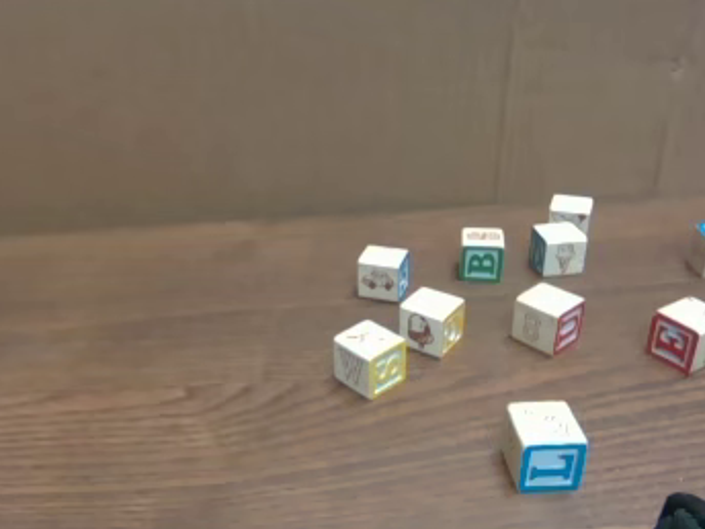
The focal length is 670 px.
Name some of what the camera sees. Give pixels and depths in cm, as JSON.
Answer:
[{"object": "brown cardboard wall", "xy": [249, 66], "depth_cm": 58.7}, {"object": "blue-edged cube", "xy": [546, 443], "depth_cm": 30.9}]

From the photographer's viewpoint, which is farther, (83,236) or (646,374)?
(83,236)

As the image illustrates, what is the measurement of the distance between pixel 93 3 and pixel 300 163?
0.740ft

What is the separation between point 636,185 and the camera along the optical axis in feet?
2.12

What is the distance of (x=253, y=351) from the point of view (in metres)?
0.43

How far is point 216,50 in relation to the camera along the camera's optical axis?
580 millimetres

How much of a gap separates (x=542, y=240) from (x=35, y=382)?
36.7 cm

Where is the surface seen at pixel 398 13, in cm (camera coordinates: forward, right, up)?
(56.9, 3.7, 20.8)

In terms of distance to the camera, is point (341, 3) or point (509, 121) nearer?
point (341, 3)

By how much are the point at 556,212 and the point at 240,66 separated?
29.4cm

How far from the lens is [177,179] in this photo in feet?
2.08

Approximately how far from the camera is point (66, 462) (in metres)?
0.34

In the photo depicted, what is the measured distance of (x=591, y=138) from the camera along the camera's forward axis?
0.62m

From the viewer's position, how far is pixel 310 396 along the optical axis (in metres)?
0.39

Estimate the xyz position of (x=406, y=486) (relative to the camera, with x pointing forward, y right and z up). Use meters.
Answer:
(0.325, 0.026, -0.109)

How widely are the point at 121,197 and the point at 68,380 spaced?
0.914 feet

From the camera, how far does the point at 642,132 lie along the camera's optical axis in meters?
0.62

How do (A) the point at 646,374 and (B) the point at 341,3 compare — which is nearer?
(A) the point at 646,374
